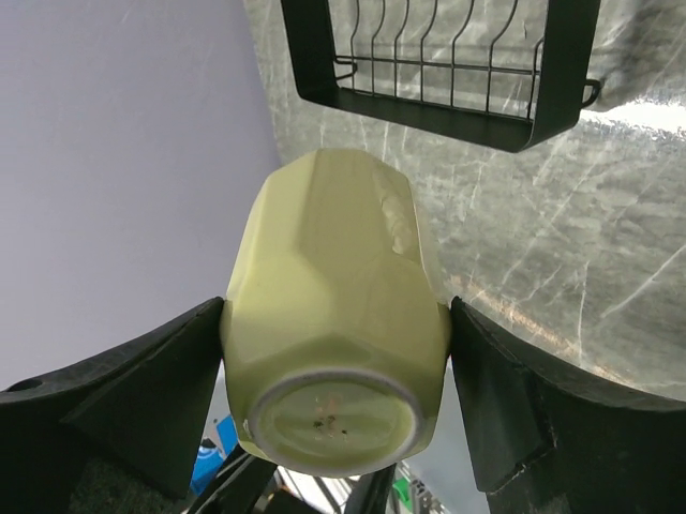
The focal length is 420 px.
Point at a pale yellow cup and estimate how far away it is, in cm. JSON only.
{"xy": [337, 332], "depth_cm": 10.9}
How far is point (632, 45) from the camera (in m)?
0.239
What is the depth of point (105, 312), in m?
0.731
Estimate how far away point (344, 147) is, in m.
0.564
